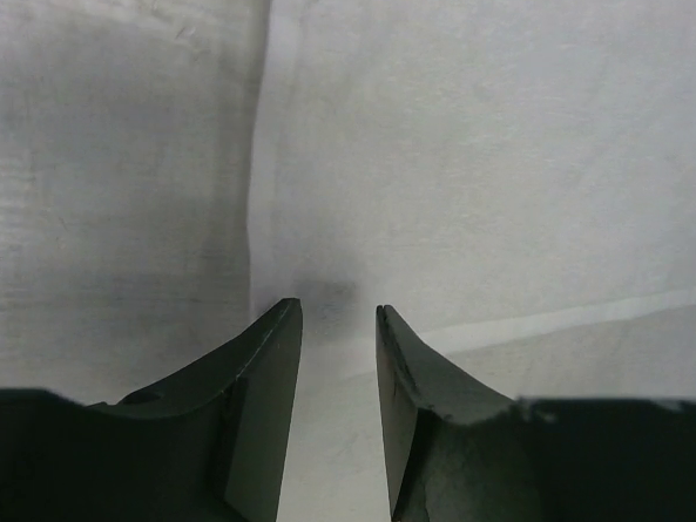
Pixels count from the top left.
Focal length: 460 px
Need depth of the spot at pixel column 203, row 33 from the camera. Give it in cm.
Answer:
Approx. 12.2 cm
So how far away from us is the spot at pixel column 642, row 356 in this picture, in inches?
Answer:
Approx. 12.6 in
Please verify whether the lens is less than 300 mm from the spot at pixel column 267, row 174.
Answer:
Yes
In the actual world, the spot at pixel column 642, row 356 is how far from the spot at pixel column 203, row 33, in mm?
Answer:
Approx. 340 mm
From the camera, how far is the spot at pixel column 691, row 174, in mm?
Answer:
Approx. 257 mm
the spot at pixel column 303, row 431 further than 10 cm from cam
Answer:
Yes
